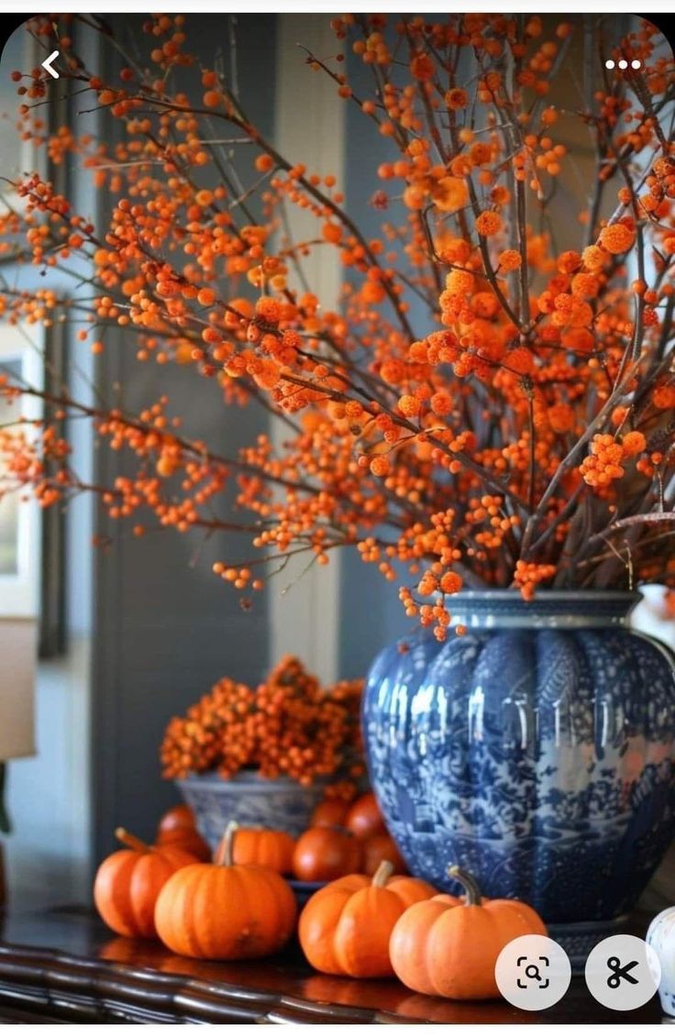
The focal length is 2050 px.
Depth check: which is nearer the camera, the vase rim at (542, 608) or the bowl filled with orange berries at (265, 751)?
vase rim

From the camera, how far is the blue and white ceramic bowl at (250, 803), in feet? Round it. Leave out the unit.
6

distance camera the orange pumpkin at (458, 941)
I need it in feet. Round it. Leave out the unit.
5

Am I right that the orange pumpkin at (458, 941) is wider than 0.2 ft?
yes

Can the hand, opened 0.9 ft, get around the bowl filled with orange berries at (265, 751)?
yes

